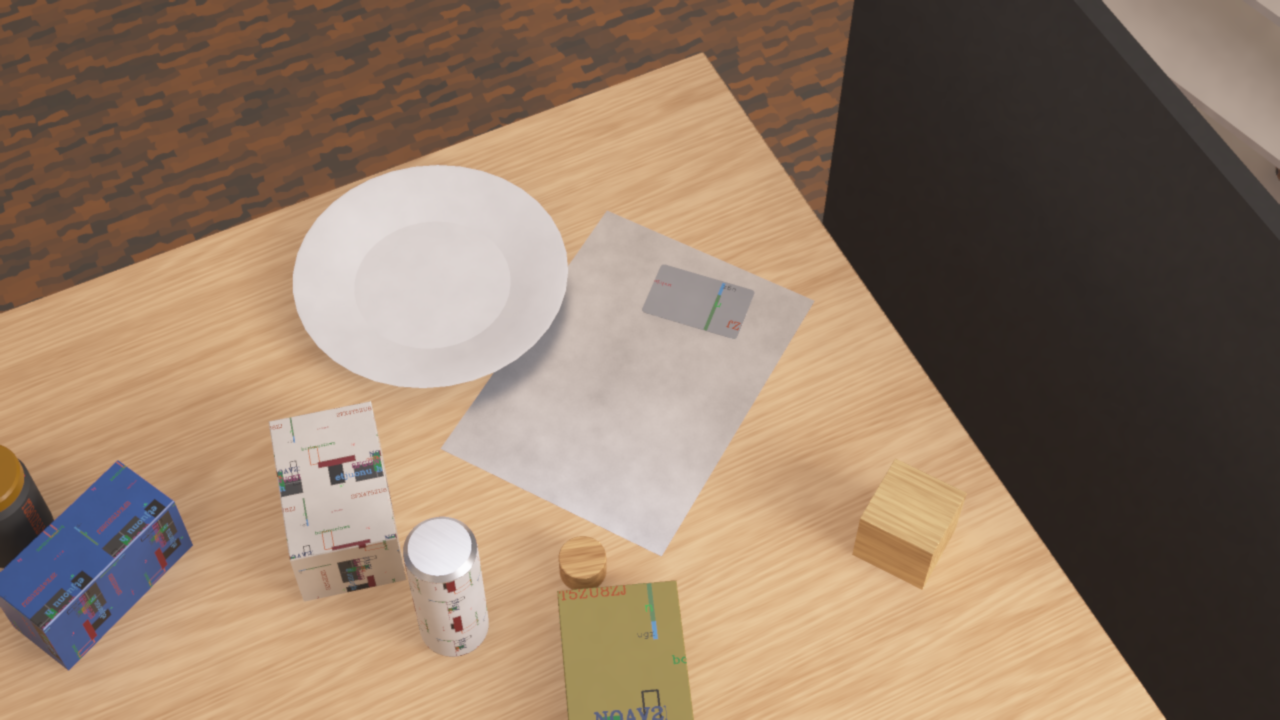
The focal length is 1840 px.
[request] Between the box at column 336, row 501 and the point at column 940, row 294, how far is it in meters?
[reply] 0.75 meters
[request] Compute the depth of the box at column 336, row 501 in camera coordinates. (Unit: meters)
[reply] 1.40 meters
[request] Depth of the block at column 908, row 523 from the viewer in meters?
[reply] 1.40 meters
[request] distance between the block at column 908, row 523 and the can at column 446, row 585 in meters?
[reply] 0.36 meters
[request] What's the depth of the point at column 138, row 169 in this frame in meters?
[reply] 2.44 meters
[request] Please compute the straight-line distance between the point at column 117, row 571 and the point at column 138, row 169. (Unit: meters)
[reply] 1.17 meters
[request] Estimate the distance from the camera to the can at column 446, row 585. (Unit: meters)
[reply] 1.30 meters
